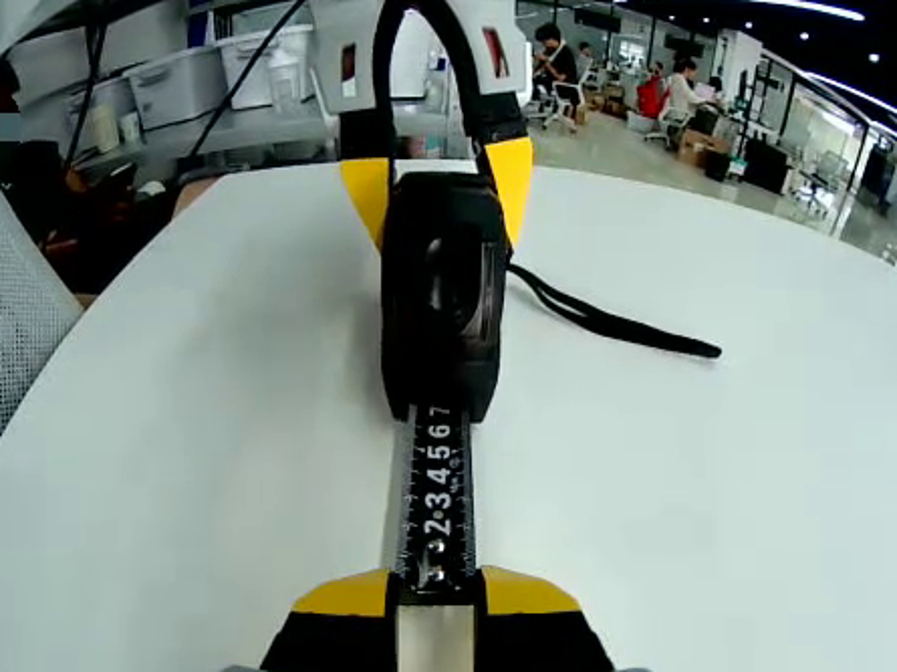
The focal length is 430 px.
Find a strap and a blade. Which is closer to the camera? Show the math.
Strap: pixel (565, 305), depth ≈ 24.0 cm
Blade: pixel (436, 566), depth ≈ 11.5 cm
Comparison: 11.5 < 24.0
Closer: blade
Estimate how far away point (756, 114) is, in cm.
329.5
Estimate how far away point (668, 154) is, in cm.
365.0
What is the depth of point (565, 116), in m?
3.533
